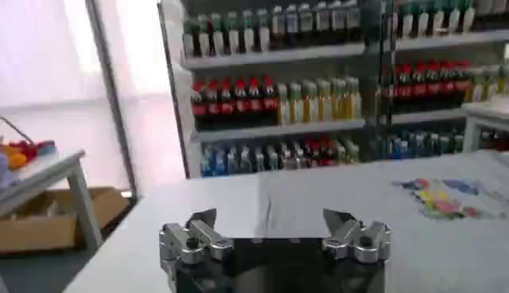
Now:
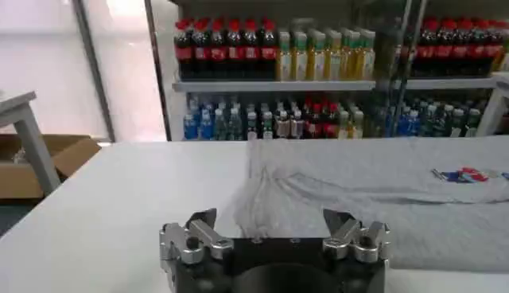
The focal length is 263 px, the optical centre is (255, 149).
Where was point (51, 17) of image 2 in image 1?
[85, 88]
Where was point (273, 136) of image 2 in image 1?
hidden
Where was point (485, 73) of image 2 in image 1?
[458, 105]
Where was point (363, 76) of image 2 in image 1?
[353, 116]
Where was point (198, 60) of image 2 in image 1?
[211, 113]
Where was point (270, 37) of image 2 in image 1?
[270, 91]
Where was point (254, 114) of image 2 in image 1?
[261, 156]
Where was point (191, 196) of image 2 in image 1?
[222, 211]
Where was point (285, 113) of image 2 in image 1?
[289, 153]
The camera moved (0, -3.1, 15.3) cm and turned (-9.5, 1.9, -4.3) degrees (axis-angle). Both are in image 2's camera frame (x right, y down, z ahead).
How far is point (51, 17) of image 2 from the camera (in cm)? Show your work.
Match in image 1: (85, 88)
Lens distortion: small
Corrected for the turn = (85, 88) rotated by (9.5, -1.9, 4.3) degrees = (69, 23)
Shift in x = 69 − 51 = 18 px
Pixels from centre = 69 − 255 = -186 px
Depth = (focal length × move right − pixels from centre × move ahead) / shift = (263 × 0 − (-186) × 15.3) / 18 = (0 − (-2845.8)) / 18 = 2845.8 / 18 = 158.1 cm
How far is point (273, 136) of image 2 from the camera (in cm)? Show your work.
Match in image 1: hidden, so can't triangulate
Depth ≈ 128.2 cm
